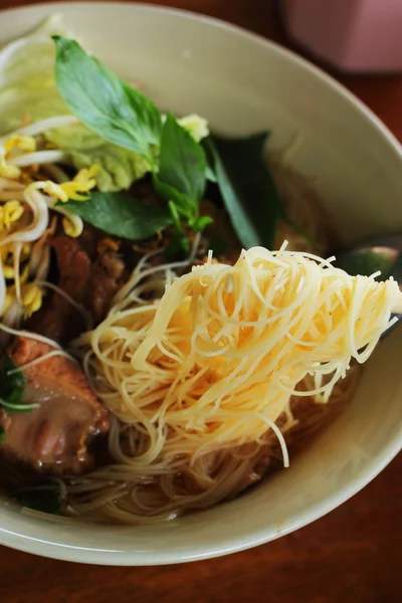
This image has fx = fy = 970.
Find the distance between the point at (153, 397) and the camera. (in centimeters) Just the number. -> 31.6
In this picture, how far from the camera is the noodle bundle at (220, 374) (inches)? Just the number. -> 11.8
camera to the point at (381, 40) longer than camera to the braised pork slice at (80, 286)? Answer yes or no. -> Yes
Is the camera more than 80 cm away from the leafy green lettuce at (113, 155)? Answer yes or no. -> No
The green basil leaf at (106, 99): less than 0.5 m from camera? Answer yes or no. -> Yes
